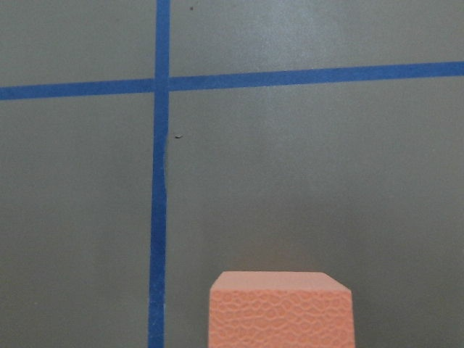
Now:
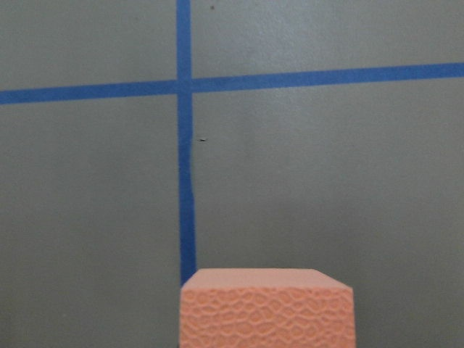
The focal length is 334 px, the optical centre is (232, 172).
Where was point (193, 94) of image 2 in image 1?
[170, 92]
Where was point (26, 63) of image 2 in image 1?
[11, 61]
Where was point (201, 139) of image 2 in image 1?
[177, 136]
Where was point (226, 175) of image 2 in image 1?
[199, 172]
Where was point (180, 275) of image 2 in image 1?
[149, 268]
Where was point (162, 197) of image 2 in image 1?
[135, 192]
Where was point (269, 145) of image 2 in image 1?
[242, 143]
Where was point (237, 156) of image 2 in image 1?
[210, 154]
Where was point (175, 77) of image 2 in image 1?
[153, 76]
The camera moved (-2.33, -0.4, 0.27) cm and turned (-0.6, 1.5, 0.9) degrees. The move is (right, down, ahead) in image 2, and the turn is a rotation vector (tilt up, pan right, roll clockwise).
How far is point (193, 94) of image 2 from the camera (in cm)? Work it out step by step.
Same point in image 1: (170, 92)
Lens distortion: small
Without the rotation = (170, 92) rotated by (0.6, -1.5, -0.9) degrees = (159, 89)
Parallax in x = 159 - 193 = -34 px
Pixels from centre = 159 - 232 = -73 px
Depth = (focal length × move right - pixels from centre × move ahead) / parallax = (334 × (-2.33) - (-73) × 0.27) / (-34) = (-778.22 - (-19.71)) / (-34) = -758.51 / (-34) = 22.3 cm
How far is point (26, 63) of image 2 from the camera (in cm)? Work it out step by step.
Same point in image 1: (11, 61)
Lens distortion: small
Without the rotation = (11, 61) rotated by (0.6, -1.5, -0.9) degrees = (-4, 59)
Parallax in x = -4 - 26 = -30 px
Pixels from centre = -4 - 232 = -236 px
Depth = (focal length × move right - pixels from centre × move ahead) / parallax = (334 × (-2.33) - (-236) × 0.27) / (-30) = (-778.22 - (-63.72)) / (-30) = -714.5 / (-30) = 23.8 cm
